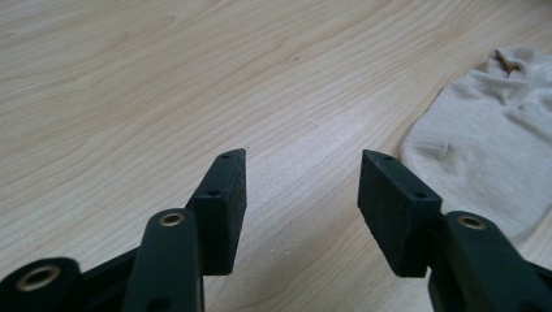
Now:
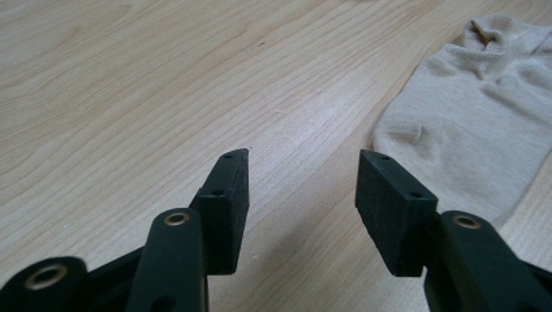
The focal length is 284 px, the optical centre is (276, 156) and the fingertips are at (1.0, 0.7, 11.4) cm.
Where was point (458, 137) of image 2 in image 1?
[483, 155]
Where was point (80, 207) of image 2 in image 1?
[125, 195]
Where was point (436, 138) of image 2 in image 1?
[462, 155]
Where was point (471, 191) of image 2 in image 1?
[495, 207]
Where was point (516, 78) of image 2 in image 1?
[538, 106]
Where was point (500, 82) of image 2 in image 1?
[523, 108]
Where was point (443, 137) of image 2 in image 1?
[468, 154]
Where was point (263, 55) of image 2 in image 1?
[298, 69]
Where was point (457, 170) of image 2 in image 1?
[481, 186]
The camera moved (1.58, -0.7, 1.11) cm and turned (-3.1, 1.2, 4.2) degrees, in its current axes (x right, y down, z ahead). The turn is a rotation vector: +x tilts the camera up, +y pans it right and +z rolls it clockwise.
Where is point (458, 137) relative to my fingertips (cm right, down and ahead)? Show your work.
In image 1: (483, 155)
Lens distortion: small
Corrected for the turn = (483, 155) rotated by (3.1, -1.2, -4.2) degrees = (473, 125)
Disparity in x = 473 − 458 = 15 px
Pixels from centre = 473 − 276 = 197 px
Depth = (focal length × move right − pixels from centre × move ahead) ÷ disparity = (284 × 1.58 − 197 × 1.11) ÷ 15 = (448.72 − 218.67) ÷ 15 = 230.05 ÷ 15 = 15.3 cm
Right of the camera ≈ 10.0 cm
Down from the camera ≈ -1.0 cm
Offset = (right, down, depth) − fingertips = (10.0, -1.0, 15.3) − (1.0, 0.7, 11.4) = (9.0, -1.7, 3.9) cm
Between the fingers? no
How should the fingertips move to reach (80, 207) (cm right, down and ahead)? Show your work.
In image 1: (125, 195)
Lens distortion: small
Corrected for the turn = (125, 195) rotated by (3.1, -1.2, -4.2) degrees = (121, 191)
Disparity in x = 121 − 80 = 41 px
Pixels from centre = 121 − 276 = -155 px
Depth = (focal length × move right − pixels from centre × move ahead) ÷ disparity = (284 × 1.58 − (-155) × 1.11) ÷ 41 = (448.72 − (-172.05)) ÷ 41 = 620.77 ÷ 41 = 15.1 cm
Right of the camera ≈ -10.6 cm
Down from the camera ≈ 2.8 cm
Offset = (right, down, depth) − fingertips = (-10.6, 2.8, 15.1) − (1.0, 0.7, 11.4) = (-11.6, 2.1, 3.7) cm
Between the fingers? no
